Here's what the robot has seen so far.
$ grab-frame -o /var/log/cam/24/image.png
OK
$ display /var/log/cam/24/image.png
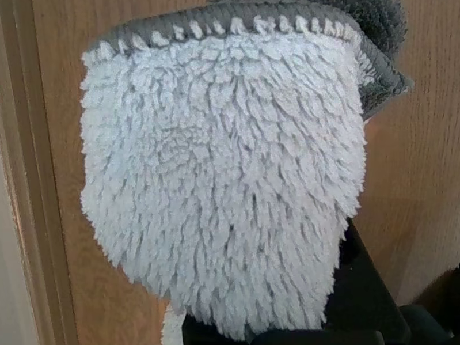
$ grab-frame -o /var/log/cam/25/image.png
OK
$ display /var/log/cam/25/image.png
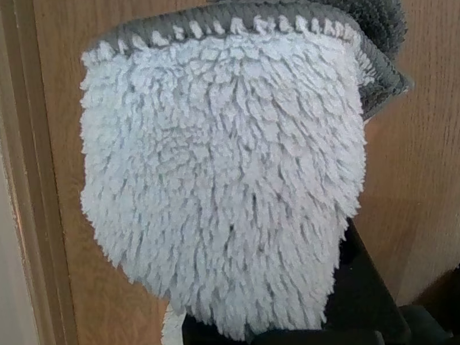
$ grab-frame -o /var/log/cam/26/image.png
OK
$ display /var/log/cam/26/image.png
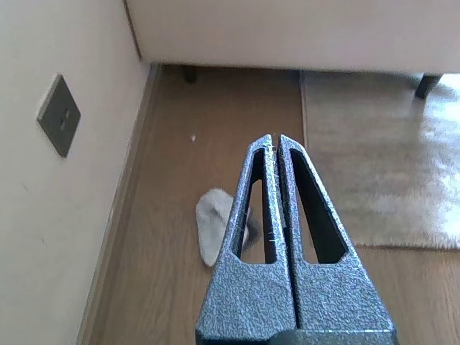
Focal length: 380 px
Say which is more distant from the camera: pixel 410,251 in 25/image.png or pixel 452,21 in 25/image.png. Pixel 410,251 in 25/image.png
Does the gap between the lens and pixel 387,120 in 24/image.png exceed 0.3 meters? Yes
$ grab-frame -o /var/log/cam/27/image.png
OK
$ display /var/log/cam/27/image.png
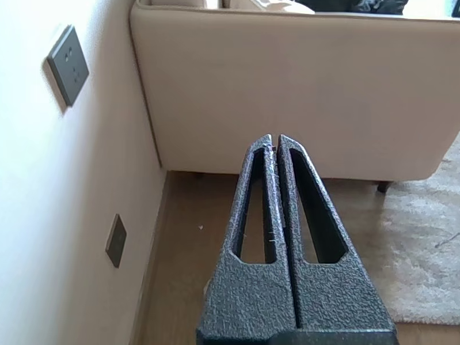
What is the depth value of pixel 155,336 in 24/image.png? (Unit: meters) Roughly 0.619 meters
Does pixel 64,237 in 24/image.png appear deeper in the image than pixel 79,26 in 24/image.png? Yes
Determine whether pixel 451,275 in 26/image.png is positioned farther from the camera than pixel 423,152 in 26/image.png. No
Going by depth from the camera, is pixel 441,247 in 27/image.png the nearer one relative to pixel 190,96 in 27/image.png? No
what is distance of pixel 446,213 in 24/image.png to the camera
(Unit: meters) Roughly 0.505 meters
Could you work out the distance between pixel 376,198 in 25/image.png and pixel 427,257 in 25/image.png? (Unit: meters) Roughly 0.129 meters
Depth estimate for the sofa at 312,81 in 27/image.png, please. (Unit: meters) Roughly 0.879 meters
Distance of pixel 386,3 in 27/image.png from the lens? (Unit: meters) Roughly 1.135 meters
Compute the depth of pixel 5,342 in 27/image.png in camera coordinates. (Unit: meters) Roughly 0.430 meters
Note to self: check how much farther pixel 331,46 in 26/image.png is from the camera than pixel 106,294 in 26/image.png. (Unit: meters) Roughly 0.119 meters
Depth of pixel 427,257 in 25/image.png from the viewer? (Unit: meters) Roughly 0.535 meters
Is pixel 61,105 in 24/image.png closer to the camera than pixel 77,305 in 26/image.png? Yes
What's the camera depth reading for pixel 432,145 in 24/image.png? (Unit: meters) Roughly 0.468 meters
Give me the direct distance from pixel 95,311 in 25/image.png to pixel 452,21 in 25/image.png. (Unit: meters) Roughly 0.637 meters
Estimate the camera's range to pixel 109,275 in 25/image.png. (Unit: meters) Roughly 0.572 meters
